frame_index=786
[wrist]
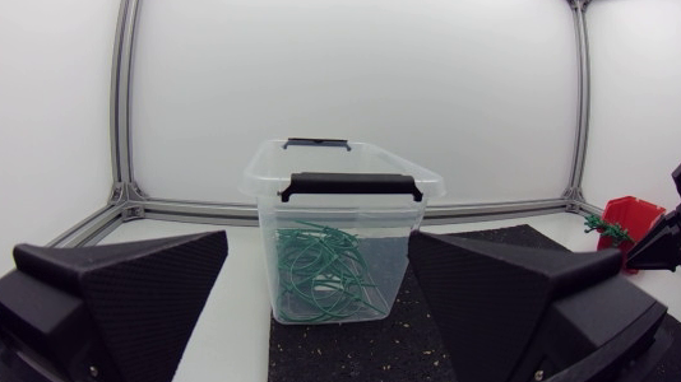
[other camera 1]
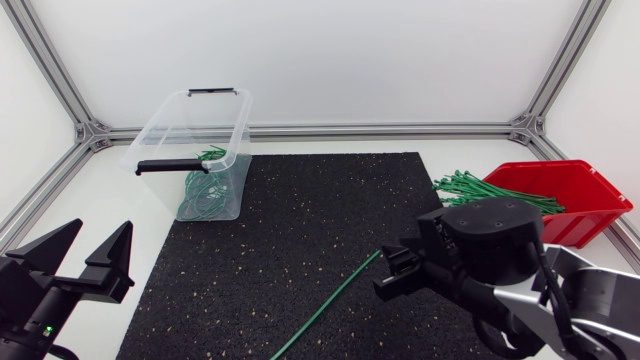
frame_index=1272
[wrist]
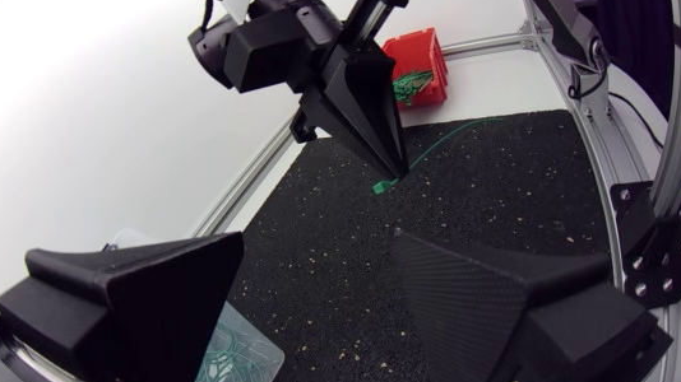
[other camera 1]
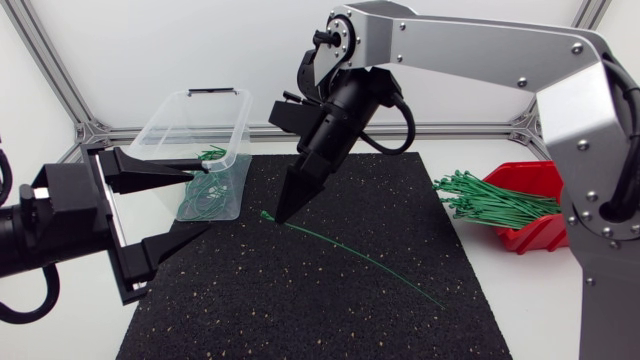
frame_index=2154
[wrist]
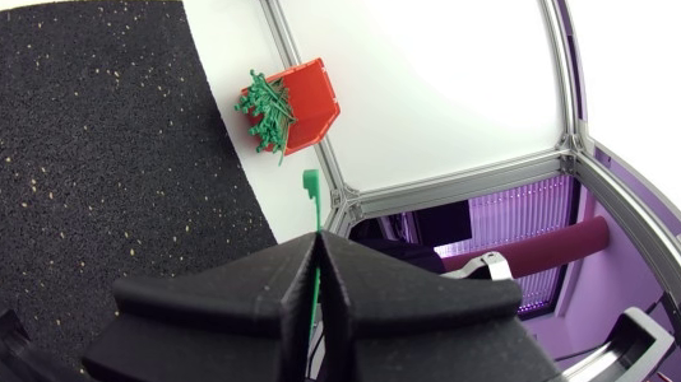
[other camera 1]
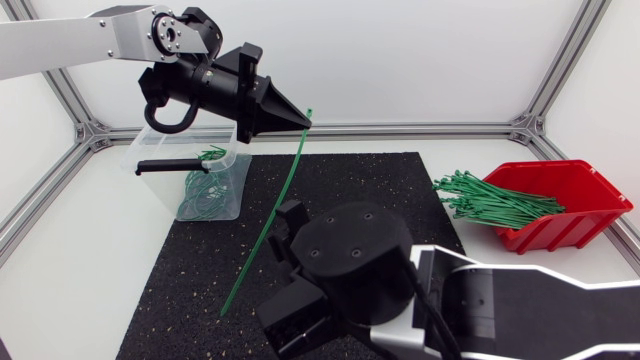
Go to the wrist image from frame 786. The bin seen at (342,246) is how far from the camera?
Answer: 264 millimeters
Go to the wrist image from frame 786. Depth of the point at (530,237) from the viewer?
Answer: 556 millimeters
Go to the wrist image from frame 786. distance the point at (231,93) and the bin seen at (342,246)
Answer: 447 millimeters
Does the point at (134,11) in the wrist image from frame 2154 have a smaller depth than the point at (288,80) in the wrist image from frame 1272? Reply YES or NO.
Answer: NO
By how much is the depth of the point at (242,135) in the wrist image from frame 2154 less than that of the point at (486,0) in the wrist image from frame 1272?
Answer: 98 millimeters
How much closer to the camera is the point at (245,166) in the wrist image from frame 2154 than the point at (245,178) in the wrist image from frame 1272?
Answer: 158 millimeters
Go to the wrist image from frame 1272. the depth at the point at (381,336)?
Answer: 286 millimeters
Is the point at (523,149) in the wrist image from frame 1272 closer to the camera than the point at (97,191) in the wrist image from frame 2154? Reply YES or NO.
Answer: NO
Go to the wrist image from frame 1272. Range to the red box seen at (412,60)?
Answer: 703 millimeters
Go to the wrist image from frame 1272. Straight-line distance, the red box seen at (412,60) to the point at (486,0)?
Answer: 296 millimeters
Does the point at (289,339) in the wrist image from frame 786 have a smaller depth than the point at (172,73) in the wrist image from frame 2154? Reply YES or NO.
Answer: YES
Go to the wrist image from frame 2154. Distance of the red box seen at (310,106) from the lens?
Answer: 661 millimeters
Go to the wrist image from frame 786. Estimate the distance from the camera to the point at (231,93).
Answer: 551 millimeters
